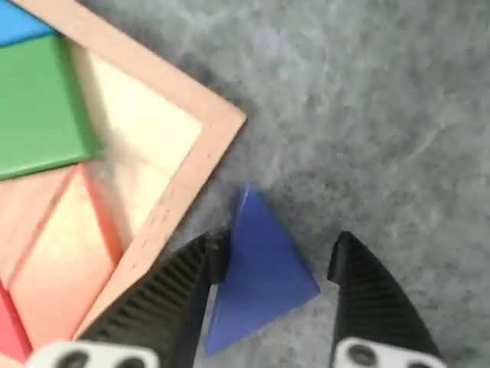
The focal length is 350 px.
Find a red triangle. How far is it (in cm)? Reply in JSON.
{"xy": [14, 341], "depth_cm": 11.5}
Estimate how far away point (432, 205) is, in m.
0.122
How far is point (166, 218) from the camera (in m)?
0.112
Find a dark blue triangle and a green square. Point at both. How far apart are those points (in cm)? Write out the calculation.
Dark blue triangle: at (269, 281), depth ≈ 11.7 cm
Green square: at (47, 129), depth ≈ 10.2 cm
Gap in the image plane ≈ 8.3 cm
Depth gap = 11.7 − 10.2 = 1.5 cm
Distance = √(gap in the image plane² + depth gap²) = √(8.3² + 1.5²) = 8.4 cm
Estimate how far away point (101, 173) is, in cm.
11.2
